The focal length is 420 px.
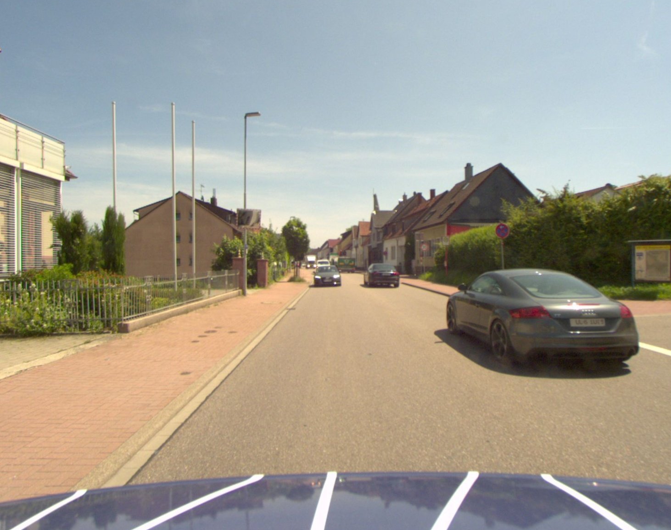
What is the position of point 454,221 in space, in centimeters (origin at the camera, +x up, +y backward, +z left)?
(359, -3483, -999)

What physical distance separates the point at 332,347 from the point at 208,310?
6871 mm

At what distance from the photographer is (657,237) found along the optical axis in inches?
585

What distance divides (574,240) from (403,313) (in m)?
7.55

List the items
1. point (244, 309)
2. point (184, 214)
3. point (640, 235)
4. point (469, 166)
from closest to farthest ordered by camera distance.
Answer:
1. point (244, 309)
2. point (640, 235)
3. point (469, 166)
4. point (184, 214)

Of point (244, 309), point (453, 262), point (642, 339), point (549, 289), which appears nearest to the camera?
point (642, 339)

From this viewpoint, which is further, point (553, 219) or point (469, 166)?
point (469, 166)

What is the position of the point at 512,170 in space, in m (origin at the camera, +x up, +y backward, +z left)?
(7.86, -34.87, -14.85)

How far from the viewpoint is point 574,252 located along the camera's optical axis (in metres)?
15.7

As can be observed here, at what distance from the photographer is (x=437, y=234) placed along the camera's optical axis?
37533 millimetres

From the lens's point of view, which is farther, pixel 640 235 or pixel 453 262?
pixel 453 262

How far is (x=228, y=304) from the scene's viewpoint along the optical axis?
15.6 metres

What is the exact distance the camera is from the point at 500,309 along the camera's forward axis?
6246 mm

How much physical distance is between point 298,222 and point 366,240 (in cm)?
4318

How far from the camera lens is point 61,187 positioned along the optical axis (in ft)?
45.6

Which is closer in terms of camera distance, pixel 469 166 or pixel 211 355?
pixel 211 355

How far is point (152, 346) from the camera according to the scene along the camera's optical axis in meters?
8.18

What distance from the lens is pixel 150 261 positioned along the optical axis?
50535 millimetres

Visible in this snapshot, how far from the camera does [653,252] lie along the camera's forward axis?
1322 cm

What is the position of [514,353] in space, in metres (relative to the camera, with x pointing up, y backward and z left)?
(-1.18, -5.62, -2.41)

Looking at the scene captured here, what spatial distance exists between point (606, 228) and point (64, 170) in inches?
753

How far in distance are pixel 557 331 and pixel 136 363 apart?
6.25 m

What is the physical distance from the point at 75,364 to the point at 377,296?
560 inches
